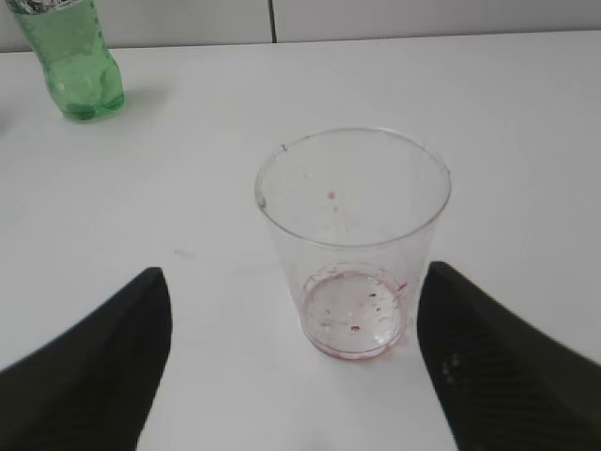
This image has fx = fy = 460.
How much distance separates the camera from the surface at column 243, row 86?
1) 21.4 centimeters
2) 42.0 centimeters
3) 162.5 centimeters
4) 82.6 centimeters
2)

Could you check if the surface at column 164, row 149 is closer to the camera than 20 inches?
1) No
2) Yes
2)

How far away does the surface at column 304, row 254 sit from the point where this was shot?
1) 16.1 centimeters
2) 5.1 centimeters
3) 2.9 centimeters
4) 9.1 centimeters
1)

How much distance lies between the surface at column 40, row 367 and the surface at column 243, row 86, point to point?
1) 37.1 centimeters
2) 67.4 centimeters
1)

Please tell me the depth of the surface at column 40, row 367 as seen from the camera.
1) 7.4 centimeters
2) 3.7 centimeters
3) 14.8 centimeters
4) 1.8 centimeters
1)

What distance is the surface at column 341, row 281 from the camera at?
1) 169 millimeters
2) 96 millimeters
1)

